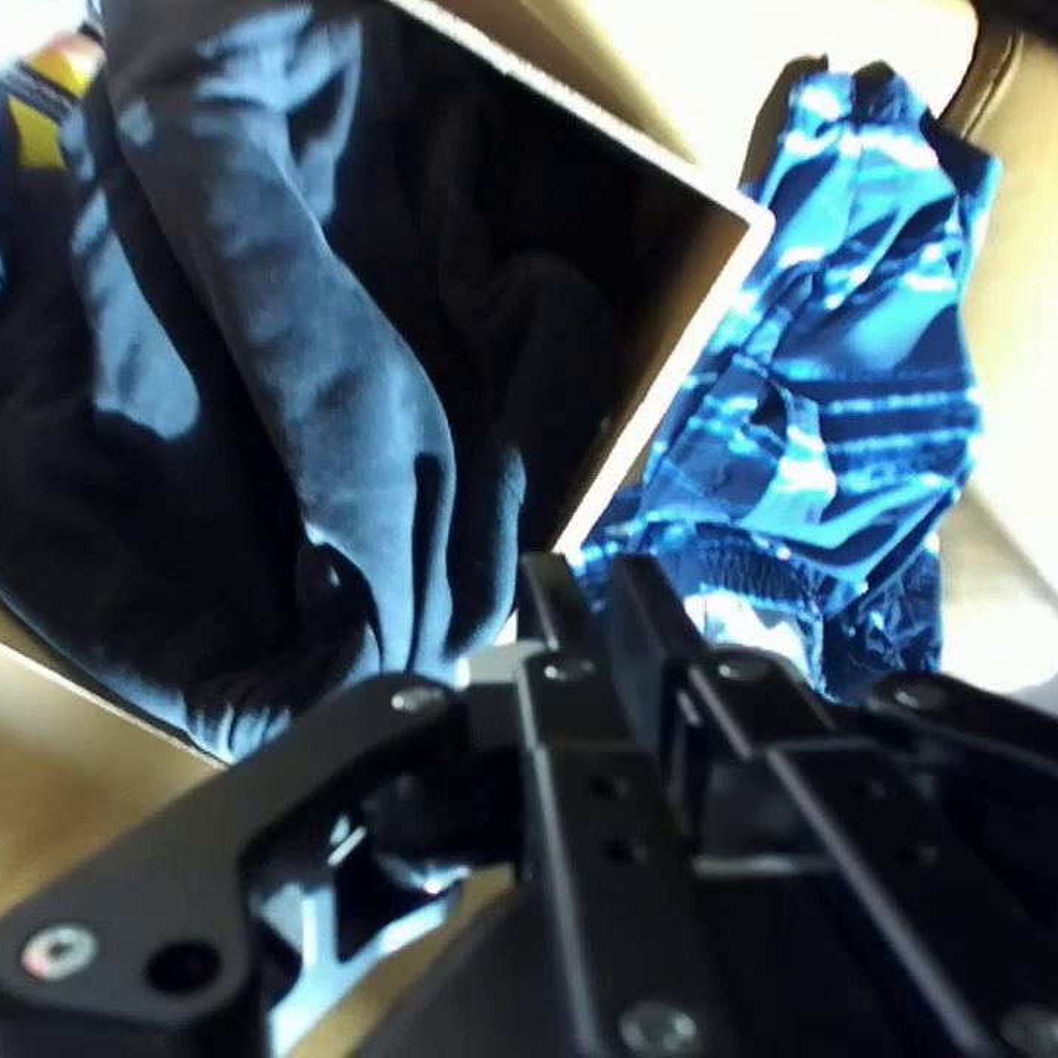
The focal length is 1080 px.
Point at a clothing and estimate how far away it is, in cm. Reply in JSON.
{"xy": [795, 494], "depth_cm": 63.6}
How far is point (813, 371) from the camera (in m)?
0.649
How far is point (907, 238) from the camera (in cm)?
63.6
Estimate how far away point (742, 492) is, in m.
0.638
